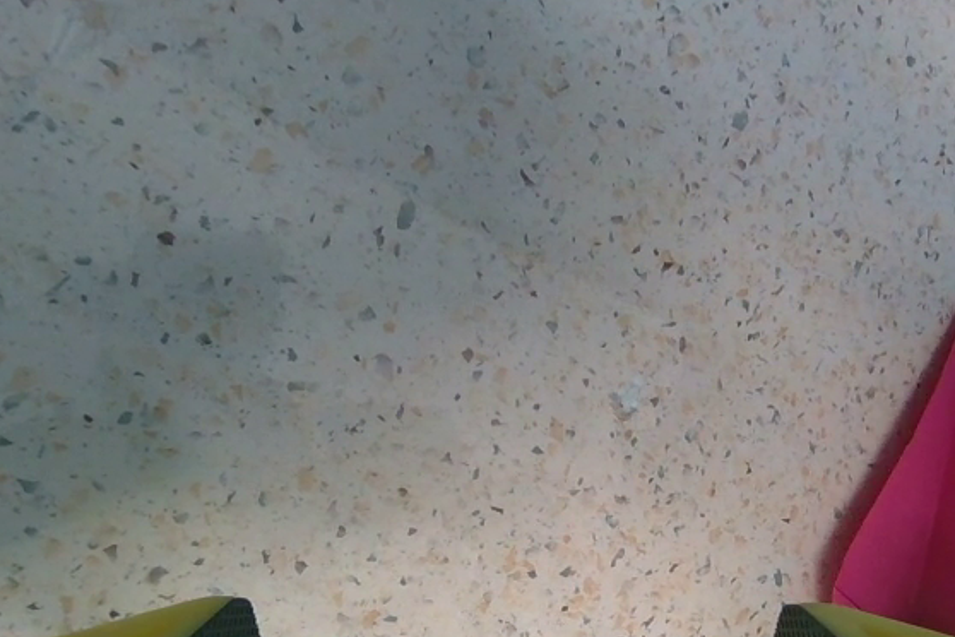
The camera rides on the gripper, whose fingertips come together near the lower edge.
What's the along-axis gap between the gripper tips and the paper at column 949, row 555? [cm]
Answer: 9.0 centimetres
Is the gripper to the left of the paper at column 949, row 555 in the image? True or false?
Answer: true
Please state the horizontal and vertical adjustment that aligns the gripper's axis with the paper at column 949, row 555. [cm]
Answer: 13.1 centimetres right, 6.3 centimetres down
